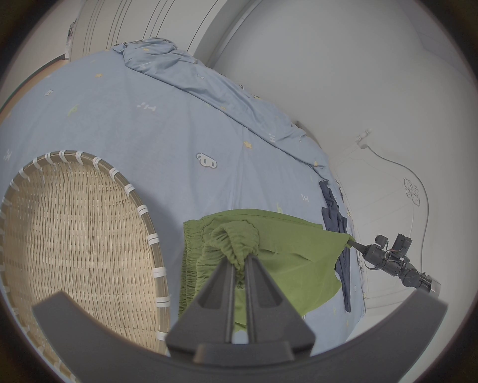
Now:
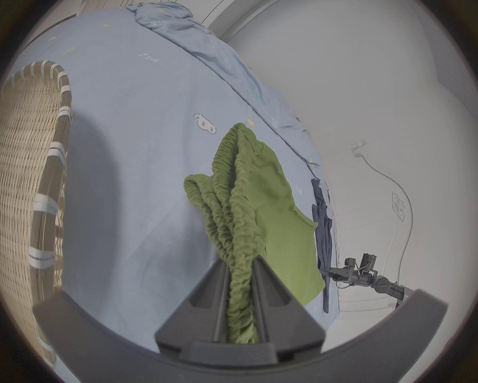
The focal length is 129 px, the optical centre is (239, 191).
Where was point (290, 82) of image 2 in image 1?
[283, 88]
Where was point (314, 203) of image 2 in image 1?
[323, 206]
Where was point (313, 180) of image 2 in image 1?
[321, 182]
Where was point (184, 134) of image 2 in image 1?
[191, 176]
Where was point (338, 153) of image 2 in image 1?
[344, 148]
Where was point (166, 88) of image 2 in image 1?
[168, 135]
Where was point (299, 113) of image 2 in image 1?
[298, 116]
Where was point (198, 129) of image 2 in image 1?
[201, 168]
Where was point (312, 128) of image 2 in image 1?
[314, 127]
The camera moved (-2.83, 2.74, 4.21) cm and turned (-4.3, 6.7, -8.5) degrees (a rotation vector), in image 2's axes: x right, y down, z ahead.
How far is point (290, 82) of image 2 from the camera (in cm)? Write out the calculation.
Same point in image 1: (283, 88)
Lens distortion: too large to triangulate
Depth ≈ 104.9 cm
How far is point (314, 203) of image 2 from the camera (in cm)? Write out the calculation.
Same point in image 1: (323, 206)
Lens distortion: too large to triangulate
Depth ≈ 59.3 cm
